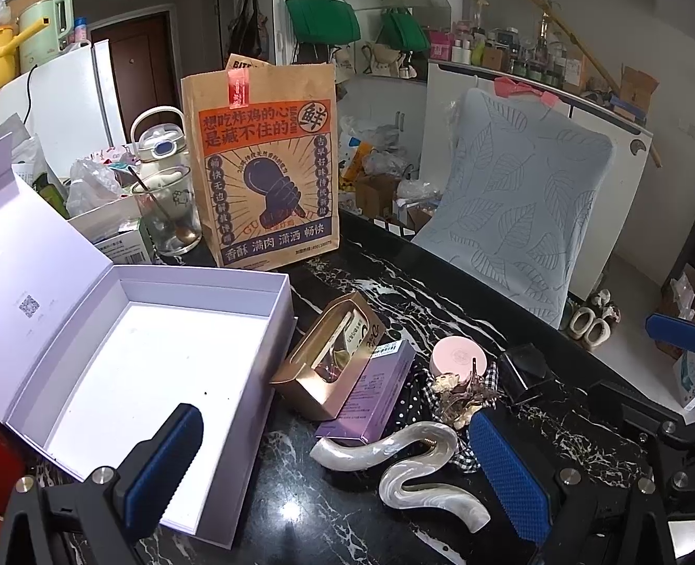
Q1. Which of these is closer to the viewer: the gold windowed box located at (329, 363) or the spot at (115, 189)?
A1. the gold windowed box located at (329, 363)

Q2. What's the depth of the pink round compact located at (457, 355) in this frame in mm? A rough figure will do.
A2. 259 mm

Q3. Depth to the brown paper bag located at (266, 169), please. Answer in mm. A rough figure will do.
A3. 310 mm

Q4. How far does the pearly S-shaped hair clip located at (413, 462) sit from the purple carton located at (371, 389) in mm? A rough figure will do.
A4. 61 mm

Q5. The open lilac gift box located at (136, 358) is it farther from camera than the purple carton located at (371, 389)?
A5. yes

